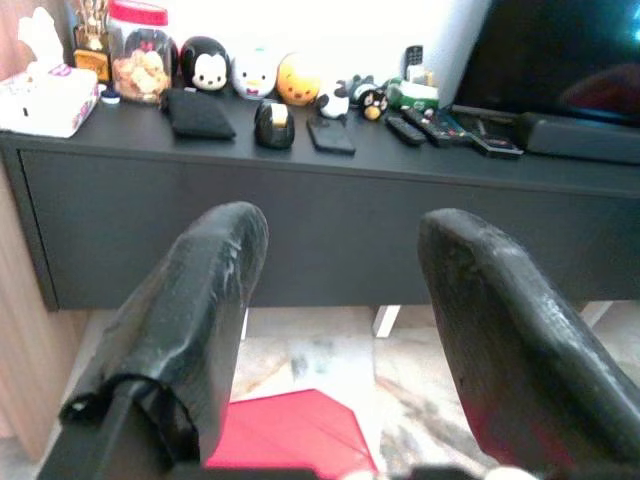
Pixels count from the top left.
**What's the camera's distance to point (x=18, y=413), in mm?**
Roughly 647 mm.

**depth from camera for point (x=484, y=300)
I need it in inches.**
Roughly 2.6 in.

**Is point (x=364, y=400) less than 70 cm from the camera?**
No.

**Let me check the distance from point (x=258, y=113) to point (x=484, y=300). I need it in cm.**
Roughly 70.0 cm.

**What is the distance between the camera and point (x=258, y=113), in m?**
Roughly 0.713 m.

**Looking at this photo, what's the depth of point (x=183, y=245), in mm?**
Roughly 69 mm.

